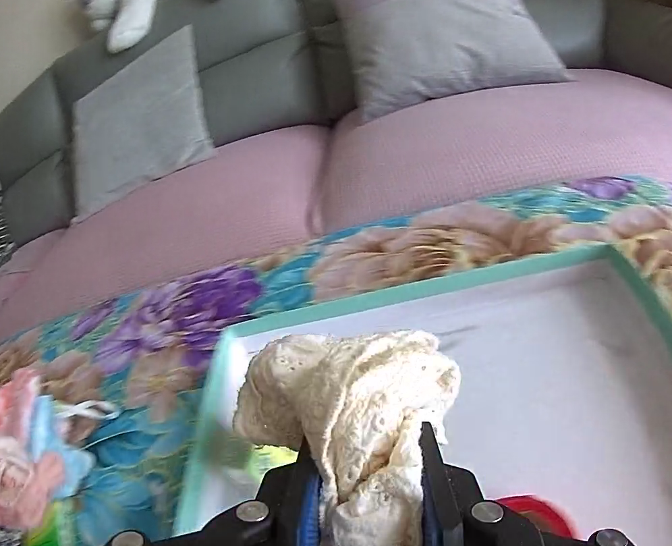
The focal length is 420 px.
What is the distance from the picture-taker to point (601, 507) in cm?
14.6

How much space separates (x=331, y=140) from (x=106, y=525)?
774mm

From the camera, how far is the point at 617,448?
165mm

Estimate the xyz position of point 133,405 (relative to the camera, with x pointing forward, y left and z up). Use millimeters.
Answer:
(315, 176, -108)

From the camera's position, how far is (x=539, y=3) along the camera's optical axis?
2.535 feet

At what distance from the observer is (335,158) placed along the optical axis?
655mm

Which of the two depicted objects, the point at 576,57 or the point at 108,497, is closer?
the point at 108,497

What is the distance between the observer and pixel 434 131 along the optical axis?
57.7 centimetres

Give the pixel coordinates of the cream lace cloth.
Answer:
(356, 407)

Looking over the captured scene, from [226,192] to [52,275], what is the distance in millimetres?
389

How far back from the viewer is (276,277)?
1.290 ft

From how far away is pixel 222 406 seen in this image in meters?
0.264

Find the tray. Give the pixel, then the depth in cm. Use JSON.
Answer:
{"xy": [659, 387], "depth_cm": 17.9}

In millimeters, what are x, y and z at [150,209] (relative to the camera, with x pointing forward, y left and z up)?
(689, 333, 120)

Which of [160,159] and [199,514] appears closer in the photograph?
[199,514]

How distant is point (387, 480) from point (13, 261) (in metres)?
1.280

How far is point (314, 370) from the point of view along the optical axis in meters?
0.109

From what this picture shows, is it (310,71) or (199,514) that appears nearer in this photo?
(199,514)
